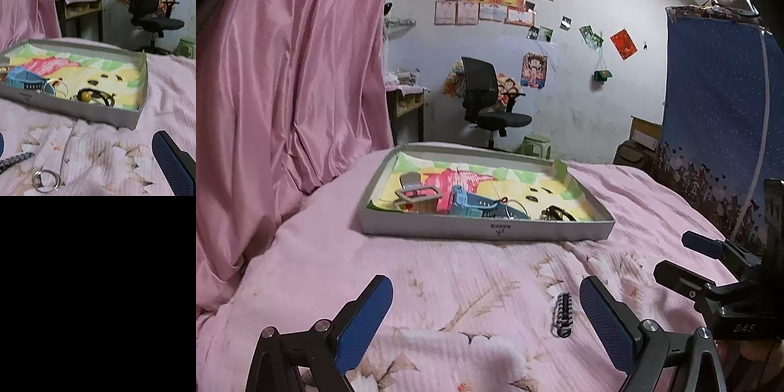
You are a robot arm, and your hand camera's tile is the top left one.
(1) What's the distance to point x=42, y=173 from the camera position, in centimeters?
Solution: 17.2 cm, roughly.
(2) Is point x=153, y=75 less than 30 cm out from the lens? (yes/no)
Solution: No
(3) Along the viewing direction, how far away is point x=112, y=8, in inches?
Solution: Point x=112, y=8 sits about 75.5 in away.
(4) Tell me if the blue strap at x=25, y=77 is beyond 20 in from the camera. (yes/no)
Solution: No
